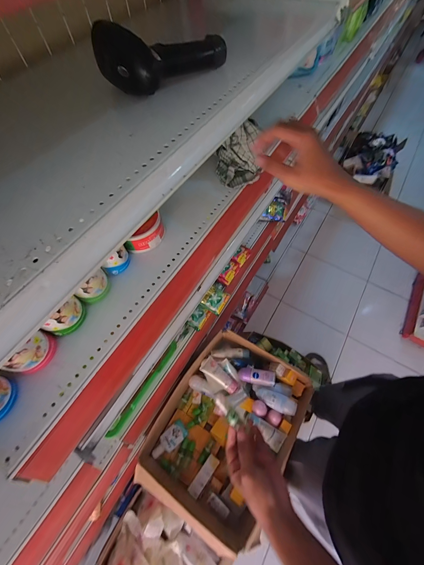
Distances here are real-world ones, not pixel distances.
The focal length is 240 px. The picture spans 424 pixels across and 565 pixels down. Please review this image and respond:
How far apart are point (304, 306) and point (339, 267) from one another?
0.373 meters

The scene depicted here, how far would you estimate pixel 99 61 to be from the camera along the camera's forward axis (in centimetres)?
31.1

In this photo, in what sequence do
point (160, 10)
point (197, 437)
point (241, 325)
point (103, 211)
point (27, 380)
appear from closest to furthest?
point (103, 211) < point (27, 380) < point (160, 10) < point (197, 437) < point (241, 325)

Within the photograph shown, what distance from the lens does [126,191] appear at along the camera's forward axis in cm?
23.6

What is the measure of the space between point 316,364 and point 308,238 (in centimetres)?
77.3

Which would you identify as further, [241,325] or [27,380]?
[241,325]

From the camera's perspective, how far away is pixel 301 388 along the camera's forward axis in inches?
28.54

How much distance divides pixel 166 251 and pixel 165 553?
2.859ft

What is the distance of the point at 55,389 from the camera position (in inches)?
11.71

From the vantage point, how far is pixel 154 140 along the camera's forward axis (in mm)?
270

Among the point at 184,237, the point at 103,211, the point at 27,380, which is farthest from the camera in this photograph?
the point at 184,237

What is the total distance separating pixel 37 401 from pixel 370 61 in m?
1.690

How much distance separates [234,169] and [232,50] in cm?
47.7

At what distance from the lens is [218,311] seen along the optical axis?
0.710 m

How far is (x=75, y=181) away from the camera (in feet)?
0.810

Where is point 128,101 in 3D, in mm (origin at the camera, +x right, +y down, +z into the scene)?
(-110, -239, 317)

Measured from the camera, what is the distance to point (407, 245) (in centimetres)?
32.4

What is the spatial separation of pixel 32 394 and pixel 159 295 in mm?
193

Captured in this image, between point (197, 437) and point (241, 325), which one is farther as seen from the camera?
point (241, 325)

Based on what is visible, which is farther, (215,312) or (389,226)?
(215,312)

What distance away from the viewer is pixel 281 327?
1458 mm

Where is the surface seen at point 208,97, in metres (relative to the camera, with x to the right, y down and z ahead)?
(-0.005, -0.234, 0.304)

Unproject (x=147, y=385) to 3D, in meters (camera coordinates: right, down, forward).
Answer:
(-0.147, 0.234, 0.558)
